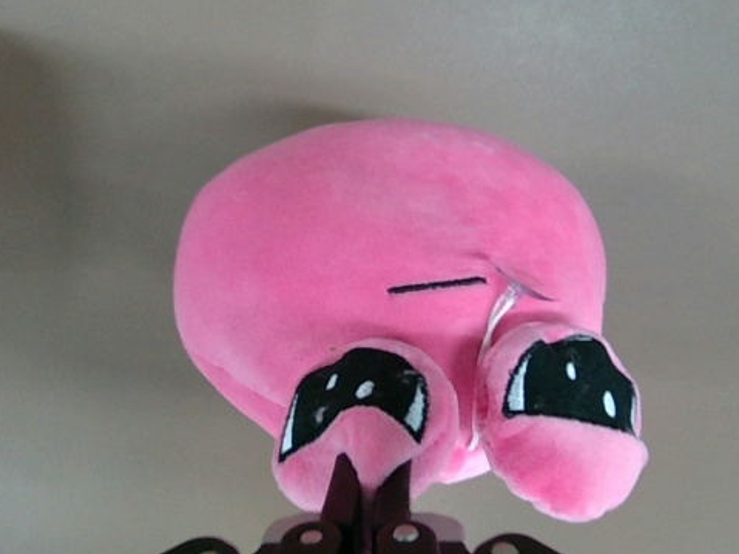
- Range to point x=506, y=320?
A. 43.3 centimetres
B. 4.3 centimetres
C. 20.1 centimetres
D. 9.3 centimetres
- C
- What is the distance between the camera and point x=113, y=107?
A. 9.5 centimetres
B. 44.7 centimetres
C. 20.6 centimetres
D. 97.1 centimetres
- B
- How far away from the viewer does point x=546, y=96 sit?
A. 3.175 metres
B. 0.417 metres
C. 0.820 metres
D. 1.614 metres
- B
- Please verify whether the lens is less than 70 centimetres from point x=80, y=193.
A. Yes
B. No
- A
